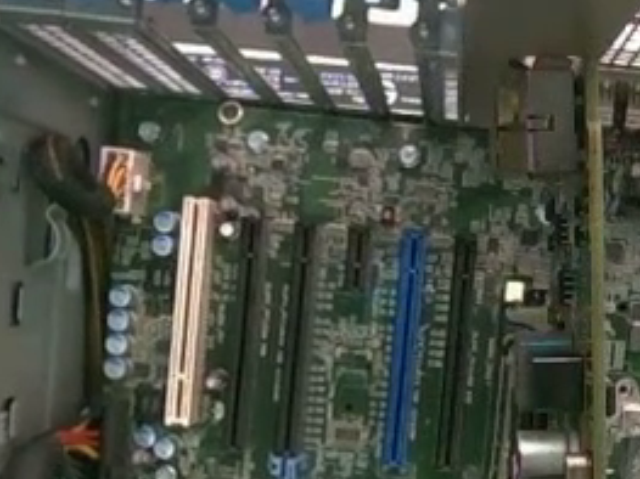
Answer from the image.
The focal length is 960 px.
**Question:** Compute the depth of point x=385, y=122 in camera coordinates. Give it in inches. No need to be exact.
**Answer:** I'd say 15 inches.

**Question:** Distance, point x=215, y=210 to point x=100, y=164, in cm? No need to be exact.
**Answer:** Estimated: 4 centimeters.

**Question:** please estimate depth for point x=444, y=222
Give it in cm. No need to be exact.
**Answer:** Approximately 37 centimeters.

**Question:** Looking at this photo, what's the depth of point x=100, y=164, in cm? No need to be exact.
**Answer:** The camera is 36 centimeters from point x=100, y=164.

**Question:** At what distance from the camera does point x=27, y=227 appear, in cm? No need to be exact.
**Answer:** Close to 34 centimeters.

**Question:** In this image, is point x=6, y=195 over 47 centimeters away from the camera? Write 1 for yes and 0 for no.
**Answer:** 0

